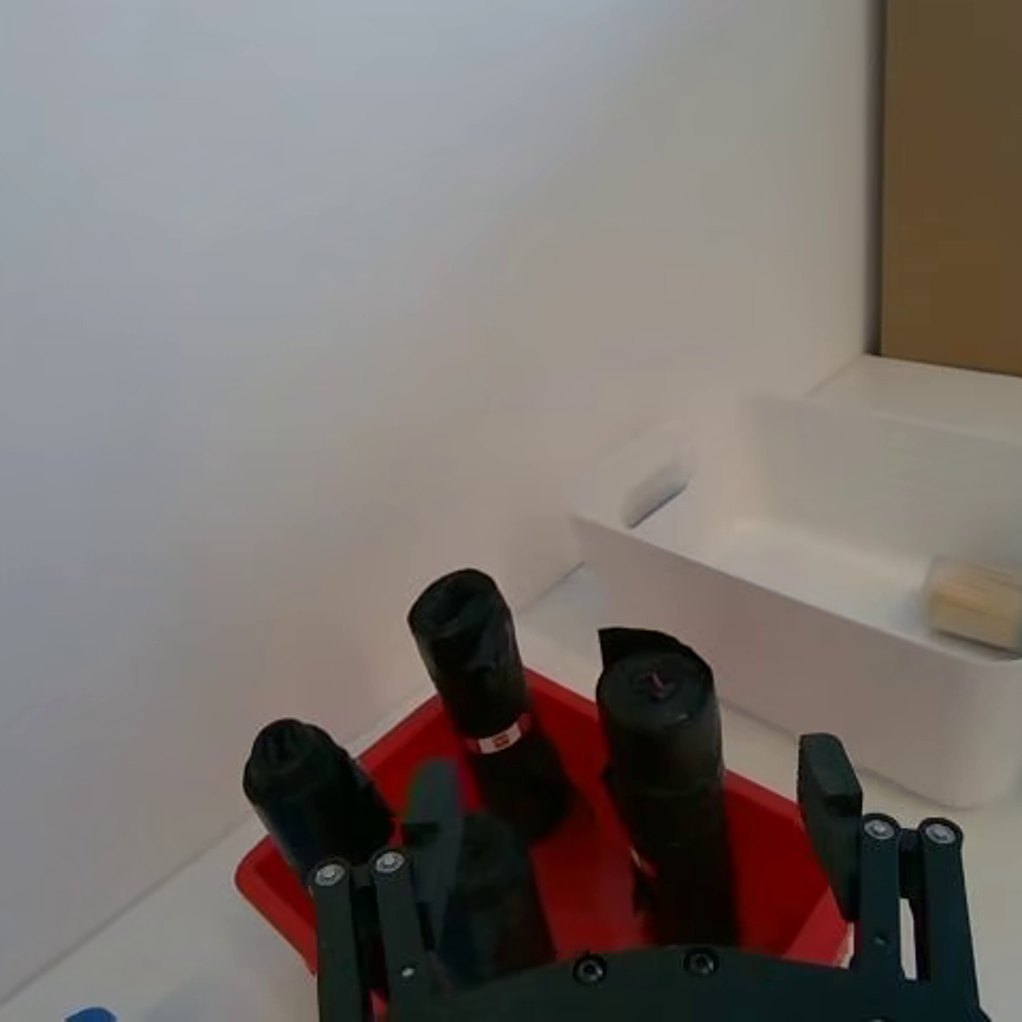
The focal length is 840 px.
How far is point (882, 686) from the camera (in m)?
0.41
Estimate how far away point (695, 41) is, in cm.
62.2
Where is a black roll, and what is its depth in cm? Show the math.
Pixel: (458, 618)
Edge pixels: (453, 723), (526, 692)
Size in pixels = sqrt((526 - 453)^2 + (723 - 692)^2) = 79 px
Real size ≈ 3.7 cm
Depth = focal length * real size / size in pixels = 840 * 3.7 / 79 = 39.3 cm
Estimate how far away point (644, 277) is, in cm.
64.7
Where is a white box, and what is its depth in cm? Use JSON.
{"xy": [771, 531], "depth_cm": 65.5}
